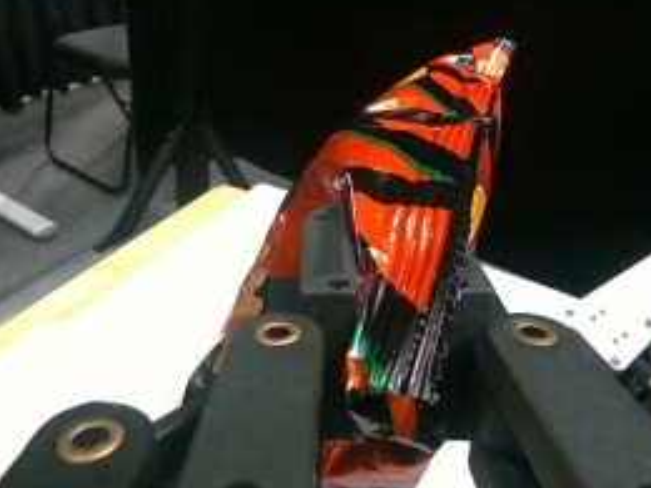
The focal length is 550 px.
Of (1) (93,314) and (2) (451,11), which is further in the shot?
(2) (451,11)

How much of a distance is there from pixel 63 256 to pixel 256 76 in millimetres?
746

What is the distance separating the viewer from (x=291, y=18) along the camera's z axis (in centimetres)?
139.7

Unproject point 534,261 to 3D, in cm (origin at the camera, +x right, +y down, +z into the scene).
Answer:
(54.0, 4.5, 140.6)

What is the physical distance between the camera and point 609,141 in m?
1.19

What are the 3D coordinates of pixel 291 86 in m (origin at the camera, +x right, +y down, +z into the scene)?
(-0.093, -0.437, 1.495)

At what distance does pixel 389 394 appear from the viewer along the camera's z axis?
0.08m

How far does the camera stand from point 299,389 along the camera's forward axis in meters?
0.06

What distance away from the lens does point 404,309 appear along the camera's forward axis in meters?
0.08

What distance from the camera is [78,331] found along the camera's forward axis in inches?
19.19

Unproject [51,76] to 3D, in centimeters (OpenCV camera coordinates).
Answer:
(-109.1, -66.8, 213.4)

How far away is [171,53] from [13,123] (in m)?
1.04

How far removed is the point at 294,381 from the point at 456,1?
4.270 feet

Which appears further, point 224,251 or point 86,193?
point 86,193

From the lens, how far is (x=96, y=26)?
7.840 feet

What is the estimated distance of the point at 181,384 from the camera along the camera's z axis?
1.496 feet

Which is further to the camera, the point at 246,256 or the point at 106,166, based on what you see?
the point at 106,166

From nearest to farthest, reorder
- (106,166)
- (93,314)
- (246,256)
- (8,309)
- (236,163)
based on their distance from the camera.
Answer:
(93,314)
(246,256)
(8,309)
(236,163)
(106,166)

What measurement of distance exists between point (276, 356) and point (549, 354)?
0.115 ft

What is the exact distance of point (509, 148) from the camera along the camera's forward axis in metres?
1.30

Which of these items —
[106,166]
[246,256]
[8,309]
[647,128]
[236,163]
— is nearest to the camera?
[246,256]

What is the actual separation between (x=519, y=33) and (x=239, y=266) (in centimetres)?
91.9

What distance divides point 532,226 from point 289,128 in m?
0.71
